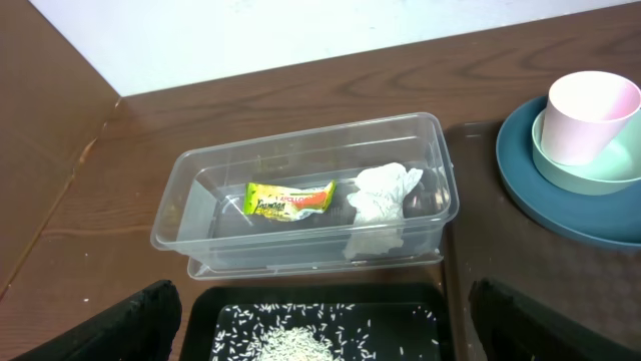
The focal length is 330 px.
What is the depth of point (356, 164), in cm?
42.4
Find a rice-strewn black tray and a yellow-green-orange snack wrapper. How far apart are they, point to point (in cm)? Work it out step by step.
Rice-strewn black tray: at (379, 310), depth ≈ 34.6 cm
Yellow-green-orange snack wrapper: at (283, 204), depth ≈ 42.5 cm
Offset in the image plane ≈ 15.5 cm
Depth offset = 42.5 - 34.6 = 7.9 cm
Straight-line distance = sqrt(offset in the image plane^2 + depth offset^2) = sqrt(15.5^2 + 7.9^2) = 17.4 cm
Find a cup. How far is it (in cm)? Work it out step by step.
Location: (595, 96)
Edge pixels: (583, 163), (599, 71)
Span in the image = sqrt((599 - 583)^2 + (163 - 71)^2) = 93 px
True span ≈ 9.7 cm
Depth = focal length * true span / span in the image = 330 * 9.7 / 93 = 34.4 cm
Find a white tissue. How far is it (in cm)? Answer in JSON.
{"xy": [386, 182], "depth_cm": 39.3}
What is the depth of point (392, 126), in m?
0.368
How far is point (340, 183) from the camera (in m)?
0.436
